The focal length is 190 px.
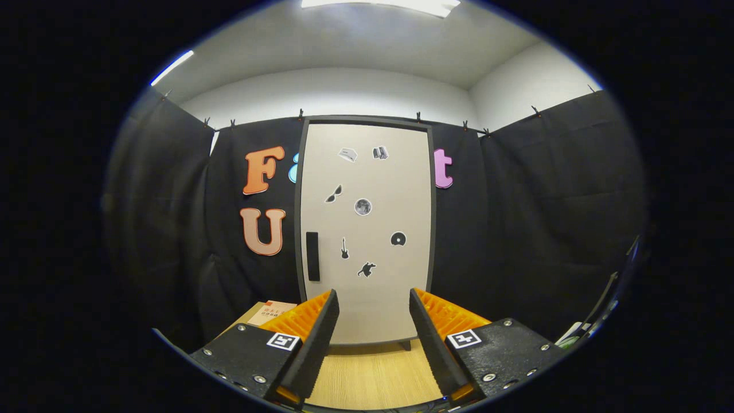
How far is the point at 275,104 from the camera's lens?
98.4 cm

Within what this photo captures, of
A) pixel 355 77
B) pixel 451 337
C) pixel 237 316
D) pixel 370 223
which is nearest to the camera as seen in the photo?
pixel 451 337

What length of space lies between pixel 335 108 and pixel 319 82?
37.8 centimetres

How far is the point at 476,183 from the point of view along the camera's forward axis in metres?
0.89

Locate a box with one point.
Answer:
[274, 312]

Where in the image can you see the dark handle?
(312,256)

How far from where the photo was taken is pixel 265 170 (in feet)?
2.52

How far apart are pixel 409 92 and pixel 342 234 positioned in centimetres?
143.7

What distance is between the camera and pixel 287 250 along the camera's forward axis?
0.77 metres

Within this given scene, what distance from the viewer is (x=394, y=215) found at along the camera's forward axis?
386mm

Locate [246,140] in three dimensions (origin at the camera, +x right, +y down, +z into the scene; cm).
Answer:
(-65.4, -43.9, 75.3)

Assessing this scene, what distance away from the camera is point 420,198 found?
0.40 meters

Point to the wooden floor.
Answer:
(373, 373)

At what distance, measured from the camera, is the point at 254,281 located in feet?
2.41

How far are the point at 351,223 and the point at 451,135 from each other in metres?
0.89

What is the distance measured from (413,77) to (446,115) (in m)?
0.53

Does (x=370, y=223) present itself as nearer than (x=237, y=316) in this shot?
Yes

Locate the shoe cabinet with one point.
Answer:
(367,229)

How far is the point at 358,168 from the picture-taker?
37.2 cm

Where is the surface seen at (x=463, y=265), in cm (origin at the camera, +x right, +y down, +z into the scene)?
(47.2, 30.3, 85.9)

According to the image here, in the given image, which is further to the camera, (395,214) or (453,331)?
(395,214)
